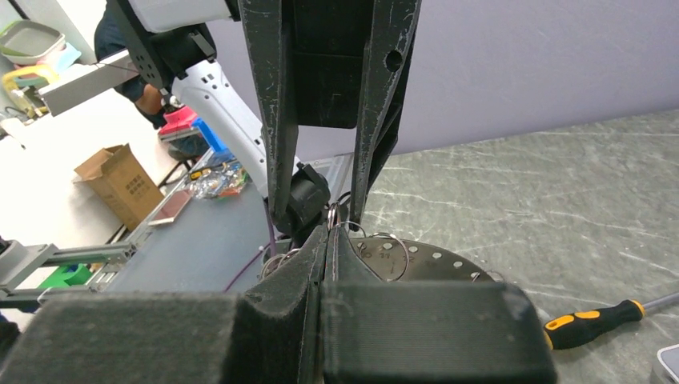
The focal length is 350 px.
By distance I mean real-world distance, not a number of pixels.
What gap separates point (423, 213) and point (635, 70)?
0.437m

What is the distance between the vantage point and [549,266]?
1.403 feet

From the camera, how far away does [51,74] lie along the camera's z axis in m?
2.417

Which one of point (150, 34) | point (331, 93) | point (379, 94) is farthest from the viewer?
point (150, 34)

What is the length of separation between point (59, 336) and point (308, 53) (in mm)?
175

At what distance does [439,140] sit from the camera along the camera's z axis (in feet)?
2.406

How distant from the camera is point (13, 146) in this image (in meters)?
2.110

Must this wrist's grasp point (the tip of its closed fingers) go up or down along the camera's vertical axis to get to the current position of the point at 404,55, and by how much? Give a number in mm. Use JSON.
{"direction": "up", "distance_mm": 80}

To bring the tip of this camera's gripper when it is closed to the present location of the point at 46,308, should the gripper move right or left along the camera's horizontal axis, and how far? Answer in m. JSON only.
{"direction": "left", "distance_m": 0.023}

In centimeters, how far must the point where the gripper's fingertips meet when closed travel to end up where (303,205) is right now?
34.0

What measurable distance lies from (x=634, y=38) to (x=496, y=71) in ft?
0.689

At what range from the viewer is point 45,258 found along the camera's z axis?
0.825 meters

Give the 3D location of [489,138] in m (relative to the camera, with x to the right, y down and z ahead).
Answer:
(0.295, -0.108, 0.711)

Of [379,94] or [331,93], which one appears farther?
[331,93]

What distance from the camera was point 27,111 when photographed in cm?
230.7

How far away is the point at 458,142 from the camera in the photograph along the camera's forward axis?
732 millimetres

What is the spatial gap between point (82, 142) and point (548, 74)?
2.938 meters

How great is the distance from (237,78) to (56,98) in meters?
0.372

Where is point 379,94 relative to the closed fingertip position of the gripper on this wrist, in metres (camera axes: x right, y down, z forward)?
(0.021, -0.063, 0.011)

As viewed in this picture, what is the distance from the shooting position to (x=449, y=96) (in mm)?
675

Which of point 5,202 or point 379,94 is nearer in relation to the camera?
point 379,94

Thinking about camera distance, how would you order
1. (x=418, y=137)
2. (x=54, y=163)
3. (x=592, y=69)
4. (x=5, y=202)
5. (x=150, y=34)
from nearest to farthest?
(x=150, y=34)
(x=592, y=69)
(x=418, y=137)
(x=5, y=202)
(x=54, y=163)

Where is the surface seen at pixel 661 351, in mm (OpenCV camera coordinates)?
(279, 142, 304)

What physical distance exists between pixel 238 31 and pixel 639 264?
29.32 inches

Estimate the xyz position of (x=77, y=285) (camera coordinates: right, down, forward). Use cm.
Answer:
(-58.1, 20.5, 74.3)

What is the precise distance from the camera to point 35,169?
86.18 inches

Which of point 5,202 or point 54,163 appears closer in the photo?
point 5,202
